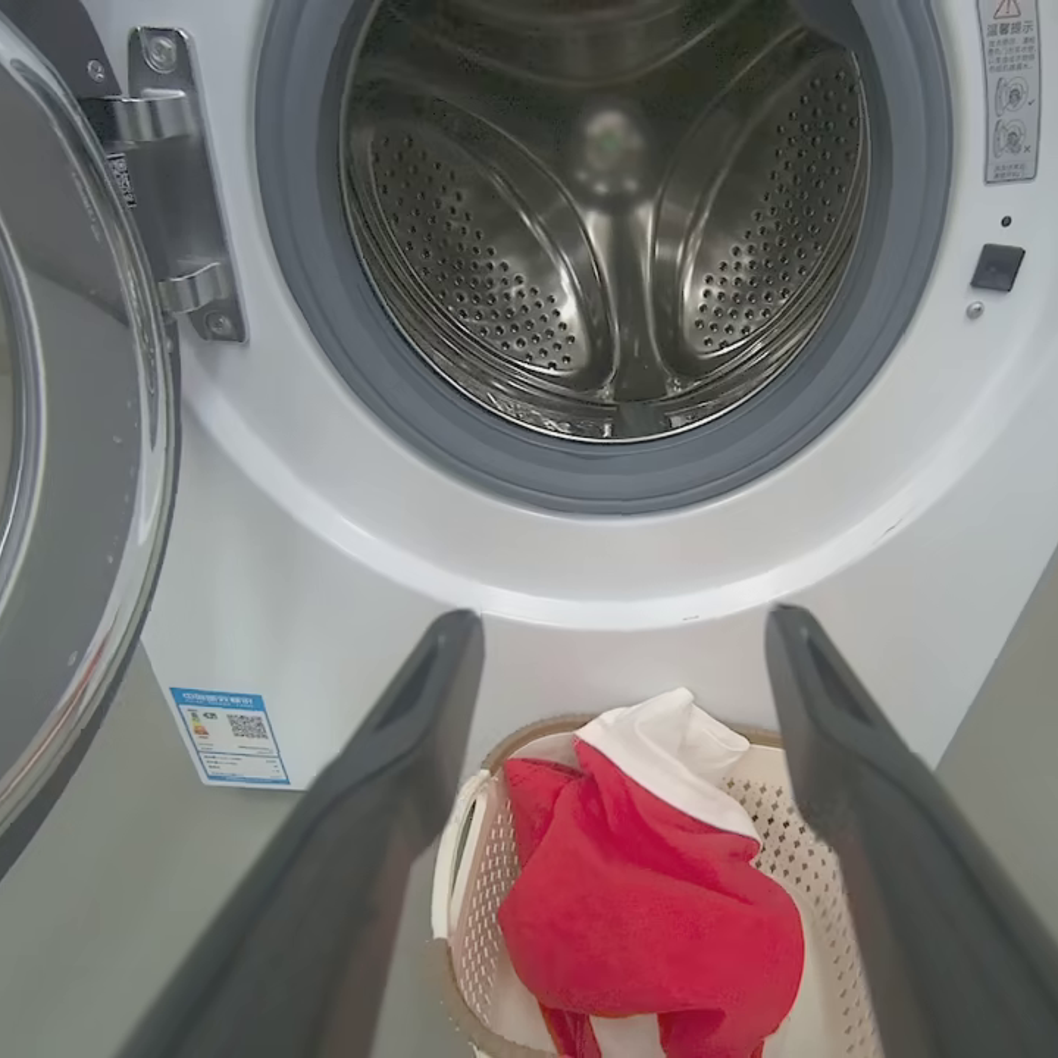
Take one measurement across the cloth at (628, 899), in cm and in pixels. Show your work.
Physical size ~ 16.5 cm
Edges: (505, 936), (751, 863)
Apparent size = sqrt((751 - 505)**2 + (936 - 863)**2) = 257 px
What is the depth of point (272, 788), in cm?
61.3
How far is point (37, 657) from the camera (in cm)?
25.5
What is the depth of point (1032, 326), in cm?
39.3
